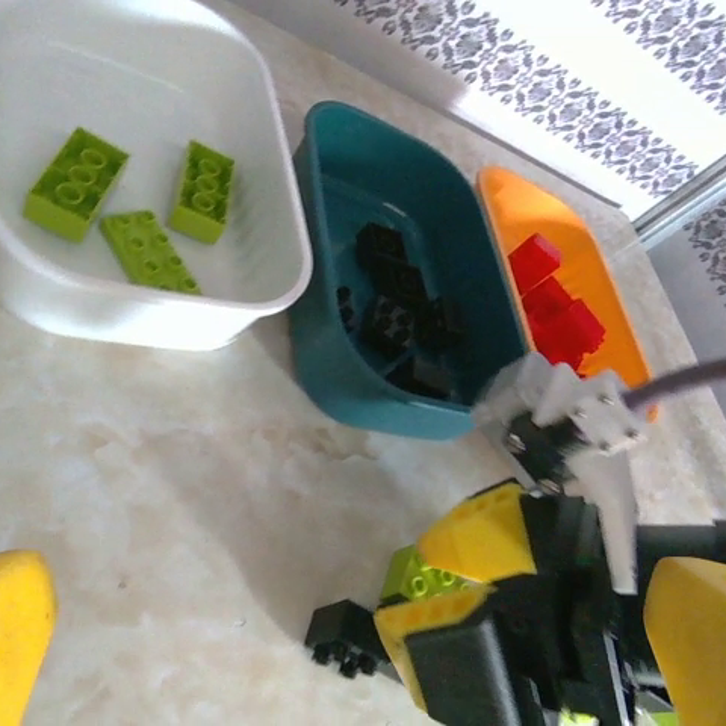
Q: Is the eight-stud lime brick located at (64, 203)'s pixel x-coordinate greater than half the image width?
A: no
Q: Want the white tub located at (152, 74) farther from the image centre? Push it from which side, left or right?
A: right
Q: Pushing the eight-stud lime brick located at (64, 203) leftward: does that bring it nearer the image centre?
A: no
